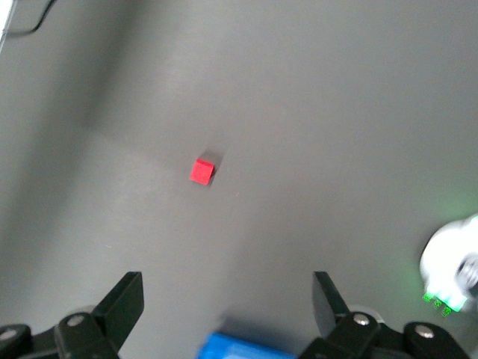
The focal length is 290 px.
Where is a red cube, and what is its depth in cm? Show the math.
Position in the image: (202, 172)
Edges: (198, 181), (206, 161)
Apparent size = √((206 − 198)² + (181 − 161)²) = 22 px
Physical size ≈ 4.2 cm
Distance from the camera = focal length × physical size ÷ apparent size = 290 × 4.2 ÷ 22 = 55.4 cm
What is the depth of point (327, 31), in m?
0.53
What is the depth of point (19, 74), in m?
0.52
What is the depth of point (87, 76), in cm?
53.0
